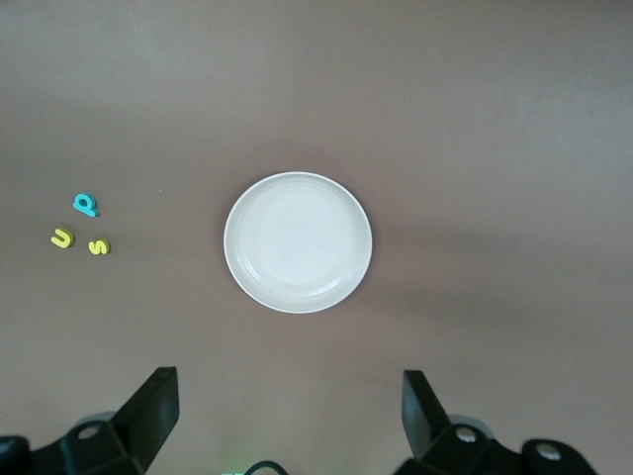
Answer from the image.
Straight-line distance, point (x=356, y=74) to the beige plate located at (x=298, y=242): twenty-three centimetres.
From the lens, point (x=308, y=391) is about sixty-one centimetres away.
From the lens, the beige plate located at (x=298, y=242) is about fifty-four centimetres away.
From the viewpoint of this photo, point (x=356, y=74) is forty-eight centimetres away.
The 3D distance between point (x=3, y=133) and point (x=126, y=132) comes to seventeen centimetres.
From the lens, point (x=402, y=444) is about sixty-three centimetres away.
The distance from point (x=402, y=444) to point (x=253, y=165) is fifty-one centimetres.
